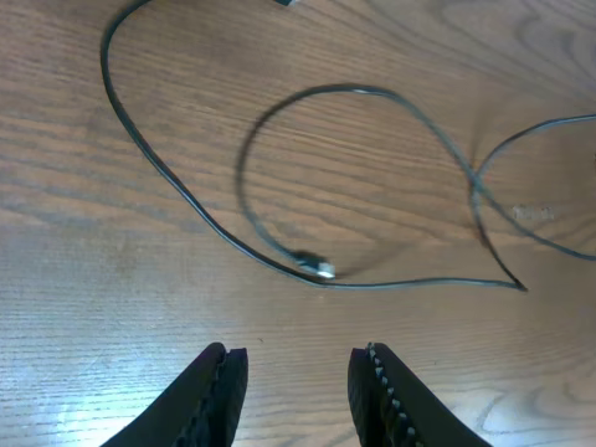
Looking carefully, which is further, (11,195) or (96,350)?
(96,350)

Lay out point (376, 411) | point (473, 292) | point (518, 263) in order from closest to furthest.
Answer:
point (376, 411)
point (473, 292)
point (518, 263)

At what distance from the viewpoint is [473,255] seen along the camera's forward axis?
18.00 inches

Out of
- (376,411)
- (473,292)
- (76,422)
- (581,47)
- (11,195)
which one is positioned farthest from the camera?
(581,47)

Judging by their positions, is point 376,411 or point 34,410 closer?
point 376,411

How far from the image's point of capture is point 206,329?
0.33 metres

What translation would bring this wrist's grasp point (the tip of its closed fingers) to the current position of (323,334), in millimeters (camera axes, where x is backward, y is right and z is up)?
(-278, 24, -69)

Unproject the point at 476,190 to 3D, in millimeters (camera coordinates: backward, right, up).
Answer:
(-455, 202, 37)

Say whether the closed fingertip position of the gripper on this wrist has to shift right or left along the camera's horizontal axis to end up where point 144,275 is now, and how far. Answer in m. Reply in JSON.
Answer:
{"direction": "left", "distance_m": 0.114}

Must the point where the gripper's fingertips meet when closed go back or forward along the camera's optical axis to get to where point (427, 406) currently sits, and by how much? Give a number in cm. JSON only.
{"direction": "back", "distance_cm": 3.0}

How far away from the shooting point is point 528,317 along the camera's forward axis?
1.663 feet

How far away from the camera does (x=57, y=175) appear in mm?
274

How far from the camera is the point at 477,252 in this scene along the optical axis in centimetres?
46.0

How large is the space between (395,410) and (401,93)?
0.38 meters

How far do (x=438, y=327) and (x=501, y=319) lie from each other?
0.336 feet

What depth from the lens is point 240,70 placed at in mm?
328

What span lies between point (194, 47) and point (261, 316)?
223mm

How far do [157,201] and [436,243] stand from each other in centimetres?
28.7

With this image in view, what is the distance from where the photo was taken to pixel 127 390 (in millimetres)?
300

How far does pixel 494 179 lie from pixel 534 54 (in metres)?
0.17

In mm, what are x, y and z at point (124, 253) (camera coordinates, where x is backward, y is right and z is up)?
(-295, -127, -22)

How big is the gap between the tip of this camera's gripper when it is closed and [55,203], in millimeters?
248

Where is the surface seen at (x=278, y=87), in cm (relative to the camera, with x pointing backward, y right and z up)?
(-34.4, -1.6, 11.6)

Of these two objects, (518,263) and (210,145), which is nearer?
(210,145)

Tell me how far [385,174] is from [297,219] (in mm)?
106

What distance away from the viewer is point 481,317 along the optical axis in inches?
18.43

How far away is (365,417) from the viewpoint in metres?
0.09
